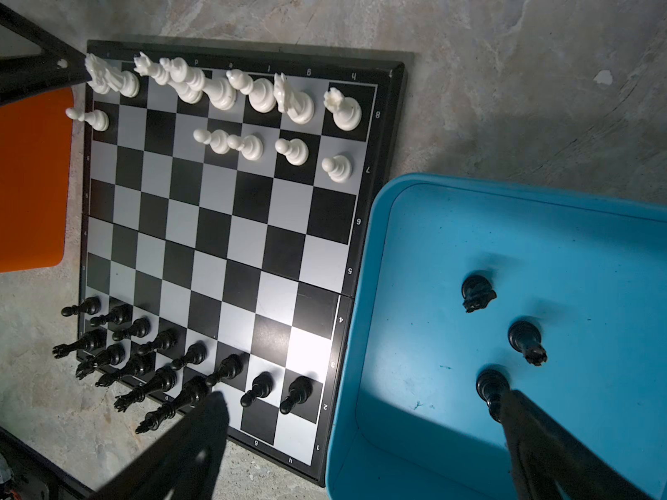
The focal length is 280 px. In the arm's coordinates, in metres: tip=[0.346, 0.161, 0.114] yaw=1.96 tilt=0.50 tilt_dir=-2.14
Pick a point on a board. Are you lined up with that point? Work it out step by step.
Board: pixel (222, 242)
Where the gripper would land: (404, 314)
Offset right in the image: about -0.139 m
Offset up in the image: about 0.045 m
Image right, in the arm's axes = (cos(yaw), sin(yaw)) = (cos(1.96), sin(1.96)) = (-0.379, 0.925)
Image up, in the arm's axes = (-sin(yaw), cos(yaw)) = (-0.925, -0.379)
Move = offset right * image right + offset up * image up = -0.139 * (-0.379, 0.925) + 0.045 * (-0.925, -0.379) = (0.011, -0.146) m
Goal = tip + move = (0.346, 0.161) + (0.011, -0.146) = (0.357, 0.015) m
Length of the move = sqrt(0.011^2 + (-0.146)^2) = 0.146 m
Lined up (within 0.02 m)? 0.146 >= 0.02, so no
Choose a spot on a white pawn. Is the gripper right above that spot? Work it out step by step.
White pawn: pixel (294, 150)
Where the gripper would land: (404, 314)
Offset right in the image: about -0.068 m
Offset up in the image: about 0.103 m
Image right, in the arm's axes = (cos(yaw), sin(yaw)) = (cos(1.96), sin(1.96)) = (-0.379, 0.925)
Image up, in the arm's axes = (-sin(yaw), cos(yaw)) = (-0.925, -0.379)
Move = offset right * image right + offset up * image up = -0.068 * (-0.379, 0.925) + 0.103 * (-0.925, -0.379) = (-0.070, -0.102) m
Goal = tip + move = (0.346, 0.161) + (-0.070, -0.102) = (0.276, 0.059) m
Length of the move = sqrt((-0.070)^2 + (-0.102)^2) = 0.124 m
Lined up (within 0.02 m)? 0.124 >= 0.02, so no
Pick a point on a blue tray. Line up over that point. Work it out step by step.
Blue tray: pixel (630, 278)
Where the gripper would land: (404, 314)
Offset right in the image: about 0.125 m
Offset up in the image: about 0.029 m
Image right, in the arm's axes = (cos(yaw), sin(yaw)) = (cos(1.96), sin(1.96)) = (-0.379, 0.925)
Image up, in the arm's axes = (-sin(yaw), cos(yaw)) = (-0.925, -0.379)
Move = offset right * image right + offset up * image up = 0.125 * (-0.379, 0.925) + 0.029 * (-0.925, -0.379) = (-0.074, 0.105) m
Goal = tip + move = (0.346, 0.161) + (-0.074, 0.105) = (0.272, 0.266) m
Length of the move = sqrt((-0.074)^2 + 0.105^2) = 0.128 m
Lined up to begin with (within 0.02 m)? 0.128 >= 0.02, so no
